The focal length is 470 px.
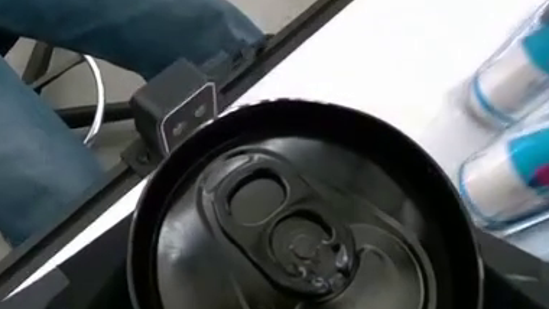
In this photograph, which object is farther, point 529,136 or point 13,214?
point 13,214

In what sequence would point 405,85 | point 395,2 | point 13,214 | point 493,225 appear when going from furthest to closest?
point 13,214
point 395,2
point 405,85
point 493,225

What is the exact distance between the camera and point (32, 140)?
45.4 centimetres

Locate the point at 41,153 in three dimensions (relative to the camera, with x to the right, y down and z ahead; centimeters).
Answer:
(-23.6, -0.1, 45.6)

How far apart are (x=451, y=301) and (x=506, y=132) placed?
216 mm

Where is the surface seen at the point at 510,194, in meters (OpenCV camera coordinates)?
(0.128, 0.022, 0.264)

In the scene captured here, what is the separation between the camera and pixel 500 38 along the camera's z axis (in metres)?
0.380

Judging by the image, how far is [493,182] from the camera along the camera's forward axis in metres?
0.272

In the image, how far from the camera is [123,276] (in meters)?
0.075

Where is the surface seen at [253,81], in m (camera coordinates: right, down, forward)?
(-0.016, -0.052, 0.333)

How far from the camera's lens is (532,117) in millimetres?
248

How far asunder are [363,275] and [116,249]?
0.043 m

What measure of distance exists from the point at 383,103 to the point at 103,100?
868 mm

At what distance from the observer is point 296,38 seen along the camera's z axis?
0.356 m

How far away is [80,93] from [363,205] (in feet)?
3.816

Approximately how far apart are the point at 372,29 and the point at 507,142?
5.87 inches

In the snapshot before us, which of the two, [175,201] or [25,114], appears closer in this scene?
[175,201]

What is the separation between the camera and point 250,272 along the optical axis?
7.3 cm

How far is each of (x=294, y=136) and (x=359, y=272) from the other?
1.04 inches

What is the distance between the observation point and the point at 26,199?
44.8cm

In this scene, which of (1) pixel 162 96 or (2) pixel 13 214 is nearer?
(1) pixel 162 96

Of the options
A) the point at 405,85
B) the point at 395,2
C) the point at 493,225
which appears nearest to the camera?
the point at 493,225

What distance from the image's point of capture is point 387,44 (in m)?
0.365
